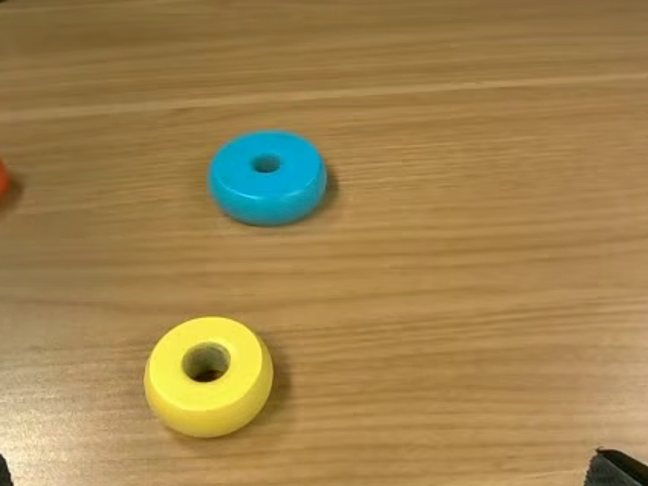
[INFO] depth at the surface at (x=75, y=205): 0.318 m
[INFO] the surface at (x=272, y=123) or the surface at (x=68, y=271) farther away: The surface at (x=272, y=123)
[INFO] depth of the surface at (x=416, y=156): 0.352 m
